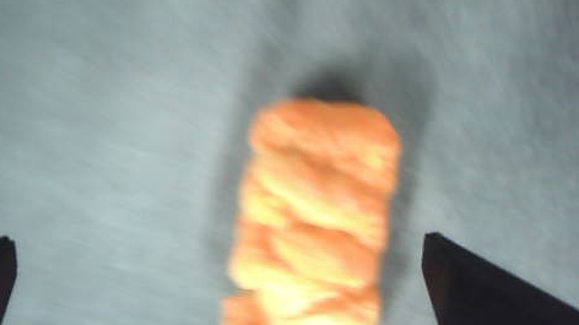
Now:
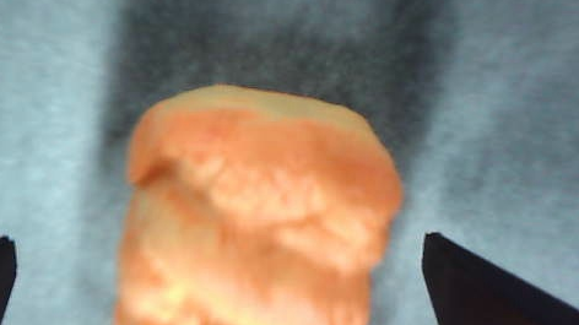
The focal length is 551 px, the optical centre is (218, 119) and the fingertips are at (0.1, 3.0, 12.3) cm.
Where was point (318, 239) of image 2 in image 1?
[355, 167]
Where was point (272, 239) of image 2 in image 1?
[331, 166]
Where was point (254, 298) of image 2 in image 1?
[322, 194]
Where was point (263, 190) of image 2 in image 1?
[325, 139]
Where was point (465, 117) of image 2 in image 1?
[445, 129]
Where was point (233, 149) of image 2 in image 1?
[310, 118]
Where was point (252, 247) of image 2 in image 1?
[320, 169]
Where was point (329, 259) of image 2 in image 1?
[361, 177]
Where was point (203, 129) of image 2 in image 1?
[294, 110]
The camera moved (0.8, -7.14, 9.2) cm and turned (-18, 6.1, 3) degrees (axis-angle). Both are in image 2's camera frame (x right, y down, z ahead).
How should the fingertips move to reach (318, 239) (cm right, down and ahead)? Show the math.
Same point in image 1: (355, 167)
Lens distortion: small
Without the rotation = (355, 167) rotated by (18, -6.1, -3) degrees = (294, -14)
Shift in y = -14 - 239 = -253 px
Pixels from centre = -14 - 119 = -133 px
Depth = (focal length × move down - pixels from centre × move ahead) / shift = (551 × (-7.14) - (-133) × 9.2) / (-253) = (-3934.14 - (-1223.6)) / (-253) = -2710.54 / (-253) = 10.7 cm
Right of the camera = (x - centre x) × depth / focal length = (318 - 218) × 10.7 / 551 = 1.9 cm
Down from the camera = (y - centre y) × depth / focal length = (239 - 119) × 10.7 / 551 = 2.3 cm
Offset = (right, down, depth) - fingertips = (1.9, 2.3, 10.7) - (0.1, 3.0, 12.3) = (1.8, -0.7, -1.6) cm
Between the fingers? maybe
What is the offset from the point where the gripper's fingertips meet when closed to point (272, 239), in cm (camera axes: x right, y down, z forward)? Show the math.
Same point in image 1: (331, 166)
Lens distortion: small
Without the rotation = (331, 166) rotated by (18, -6.1, -3) degrees = (270, -13)
Shift in y = -13 - 239 = -252 px
Pixels from centre = -13 - 119 = -132 px
Depth = (focal length × move down - pixels from centre × move ahead) / shift = (551 × (-7.14) - (-132) × 9.2) / (-252) = (-3934.14 - (-1214.4)) / (-252) = -2719.74 / (-252) = 10.8 cm
Right of the camera = (x - centre x) × depth / focal length = (272 - 218) × 10.8 / 551 = 1.1 cm
Down from the camera = (y - centre y) × depth / focal length = (239 - 119) × 10.8 / 551 = 2.4 cm
Offset = (right, down, depth) - fingertips = (1.1, 2.4, 10.8) - (0.1, 3.0, 12.3) = (1.0, -0.6, -1.5) cm
Between the fingers? maybe
